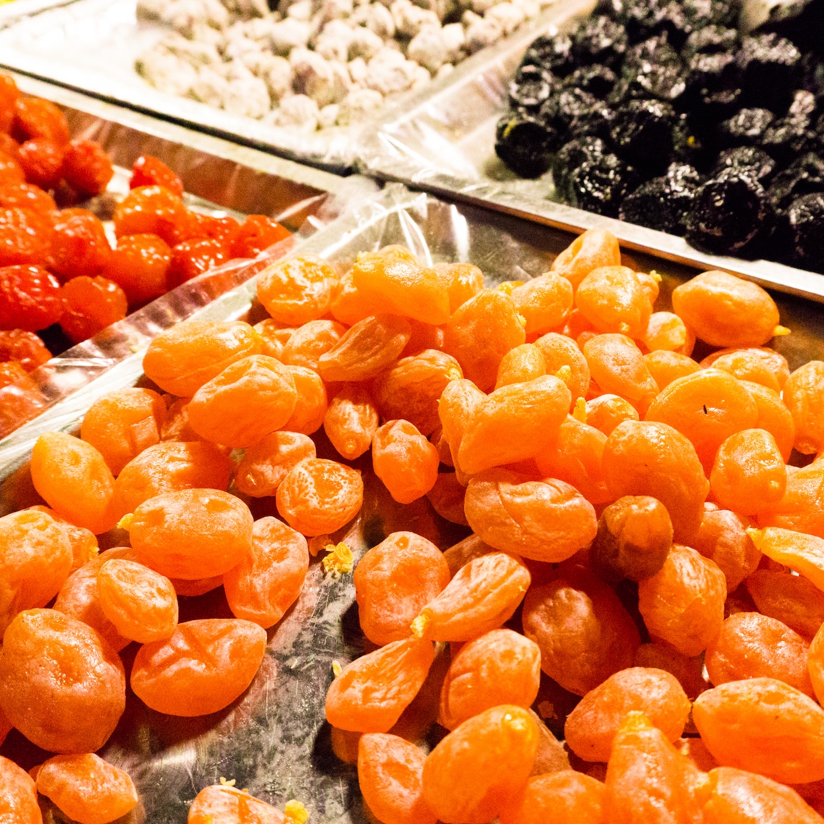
What size is the dried apricot seen at (198, 666) along its longest edge? Answer: around 38 mm
gripper aperture needed for the dried apricot seen at (198, 666)? Answer: About 26 mm, judging by the image.
What's the distance from my viewpoint to the dried apricot seen at (198, 666)? Answer: About 216 mm from the camera.
